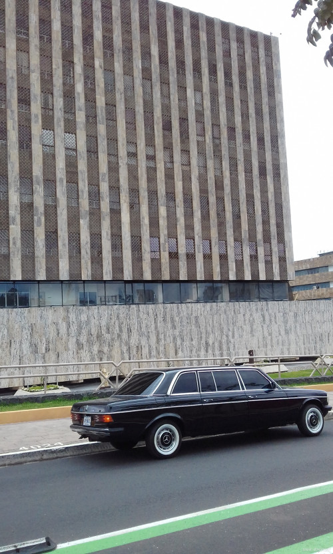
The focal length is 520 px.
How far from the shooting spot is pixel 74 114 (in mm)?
34469

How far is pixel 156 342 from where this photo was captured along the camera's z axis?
34.1 meters

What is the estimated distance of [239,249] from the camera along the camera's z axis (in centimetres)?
4000

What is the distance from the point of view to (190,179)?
38.2 m

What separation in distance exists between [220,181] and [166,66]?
933 centimetres

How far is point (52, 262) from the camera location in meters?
33.0

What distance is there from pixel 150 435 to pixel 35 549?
4201 mm

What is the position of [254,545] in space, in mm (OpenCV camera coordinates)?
(838, 2554, 4930)

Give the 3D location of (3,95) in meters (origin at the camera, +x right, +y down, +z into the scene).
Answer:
(-10.23, -11.42, 32.62)

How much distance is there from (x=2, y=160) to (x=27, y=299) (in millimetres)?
8760

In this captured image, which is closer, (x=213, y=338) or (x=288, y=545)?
(x=288, y=545)

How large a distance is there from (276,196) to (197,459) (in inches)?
1405

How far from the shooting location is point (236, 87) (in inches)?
1614

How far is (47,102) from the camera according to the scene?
111 ft

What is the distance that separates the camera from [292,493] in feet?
21.7

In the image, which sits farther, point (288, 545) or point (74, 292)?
point (74, 292)

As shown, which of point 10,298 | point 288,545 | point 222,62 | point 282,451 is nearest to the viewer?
point 288,545

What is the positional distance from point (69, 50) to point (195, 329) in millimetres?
20613

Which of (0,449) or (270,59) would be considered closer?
(0,449)

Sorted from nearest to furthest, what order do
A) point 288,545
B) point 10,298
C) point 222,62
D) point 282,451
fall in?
1. point 288,545
2. point 282,451
3. point 10,298
4. point 222,62

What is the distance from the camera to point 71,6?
35.2 meters

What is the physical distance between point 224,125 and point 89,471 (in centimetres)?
3549

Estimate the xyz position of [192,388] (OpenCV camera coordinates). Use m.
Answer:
(0.50, 2.14, 9.91)
